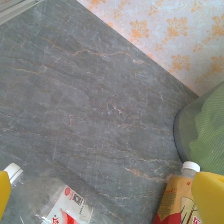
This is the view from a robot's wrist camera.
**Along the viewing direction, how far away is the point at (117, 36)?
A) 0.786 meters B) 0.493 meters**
B

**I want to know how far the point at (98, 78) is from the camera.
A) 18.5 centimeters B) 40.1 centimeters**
B

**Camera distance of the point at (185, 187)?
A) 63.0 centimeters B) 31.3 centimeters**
B

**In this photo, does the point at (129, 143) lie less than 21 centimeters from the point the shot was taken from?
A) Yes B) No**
B

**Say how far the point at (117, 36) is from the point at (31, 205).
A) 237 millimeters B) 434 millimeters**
B

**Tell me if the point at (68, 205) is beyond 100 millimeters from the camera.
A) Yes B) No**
A

